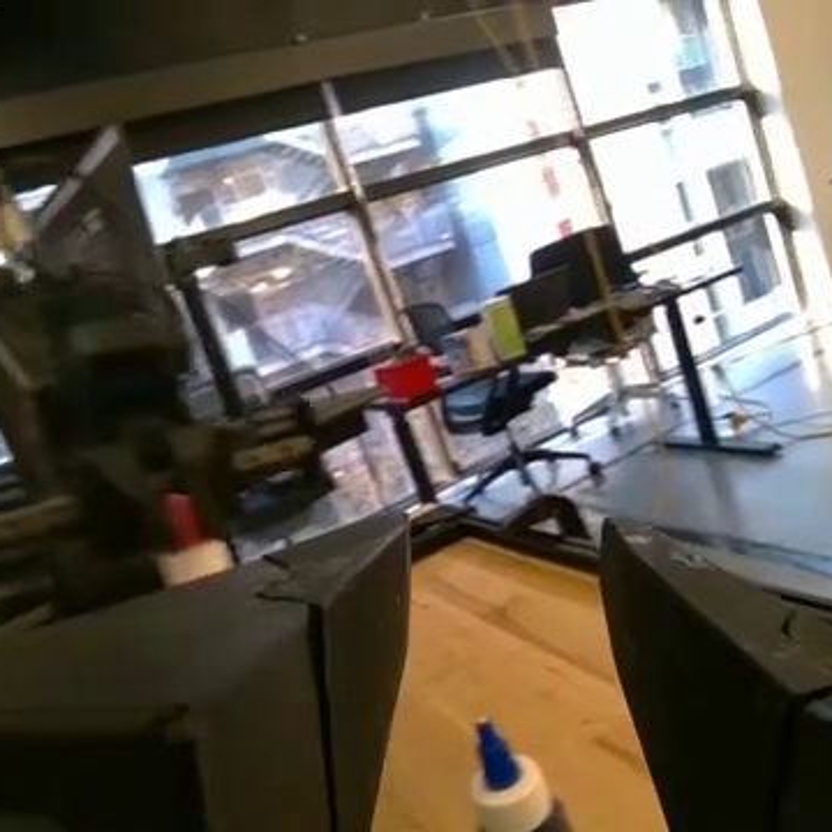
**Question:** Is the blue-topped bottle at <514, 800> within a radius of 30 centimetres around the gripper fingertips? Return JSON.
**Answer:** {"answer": true}

